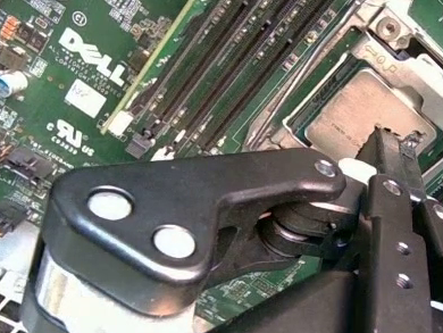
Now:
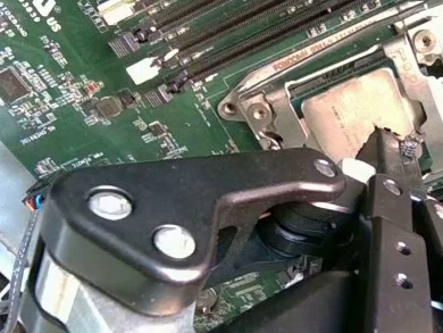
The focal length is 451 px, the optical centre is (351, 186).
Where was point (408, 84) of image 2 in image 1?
[390, 75]
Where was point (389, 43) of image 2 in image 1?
[355, 46]
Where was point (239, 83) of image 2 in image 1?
[246, 136]
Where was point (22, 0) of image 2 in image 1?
[58, 142]
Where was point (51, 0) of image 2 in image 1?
[78, 132]
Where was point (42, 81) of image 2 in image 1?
hidden
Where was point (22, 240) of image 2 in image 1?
hidden
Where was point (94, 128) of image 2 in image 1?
hidden
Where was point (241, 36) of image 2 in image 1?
[229, 96]
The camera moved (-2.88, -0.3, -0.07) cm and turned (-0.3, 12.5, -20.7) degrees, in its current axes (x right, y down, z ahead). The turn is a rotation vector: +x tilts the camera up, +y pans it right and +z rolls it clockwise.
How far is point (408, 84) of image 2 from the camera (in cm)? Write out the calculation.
In image 1: (390, 75)
Lens distortion: small
With the camera's turn undone = (390, 75) rotated by (0.3, -12.5, 20.7) degrees = (331, 76)
Shift in x = 331 − 408 = -77 px
Pixels from centre = 331 − 351 = -20 px
Depth = (focal length × move right − pixels from centre × move ahead) / shift = (451 × (-2.88) − (-20) × (-0.07)) / (-77) = (-1298.88 − 1.4) / (-77) = -1300.28 / (-77) = 16.9 cm
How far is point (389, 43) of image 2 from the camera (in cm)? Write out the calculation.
In image 1: (355, 46)
Lens distortion: small
With the camera's turn undone = (355, 46) rotated by (0.3, -12.5, 20.7) degrees = (308, 35)
Shift in x = 308 − 389 = -81 px
Pixels from centre = 308 − 351 = -43 px
Depth = (focal length × move right − pixels from centre × move ahead) / shift = (451 × (-2.88) − (-43) × (-0.07)) / (-81) = (-1298.88 − 3.01) / (-81) = -1301.89 / (-81) = 16.1 cm
